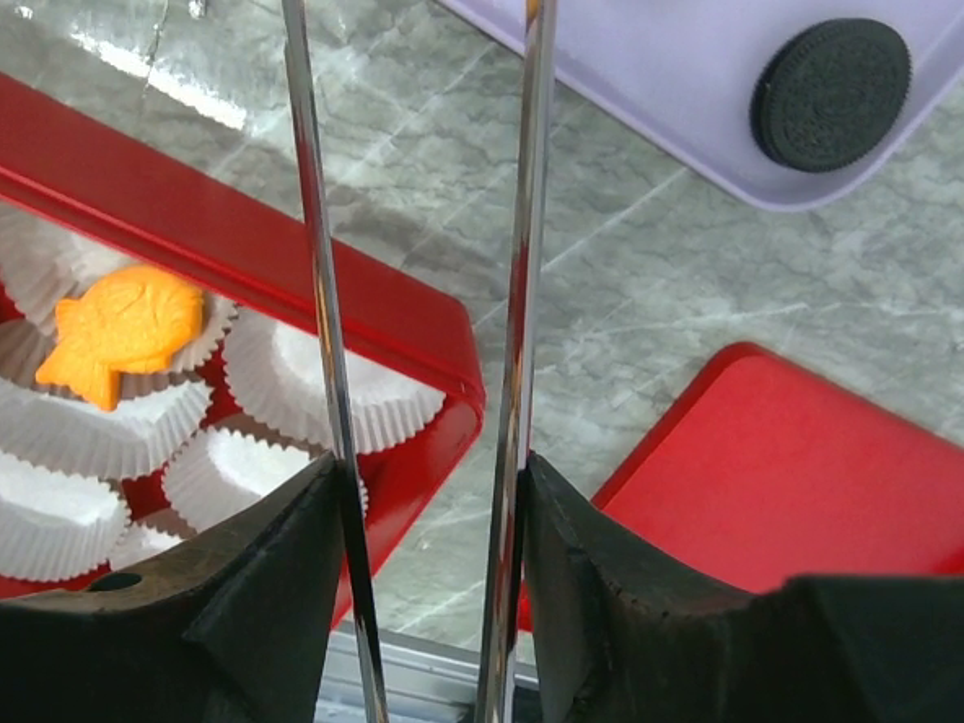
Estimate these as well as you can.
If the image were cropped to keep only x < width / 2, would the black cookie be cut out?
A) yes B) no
A)
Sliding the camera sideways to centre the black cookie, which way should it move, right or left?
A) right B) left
A)
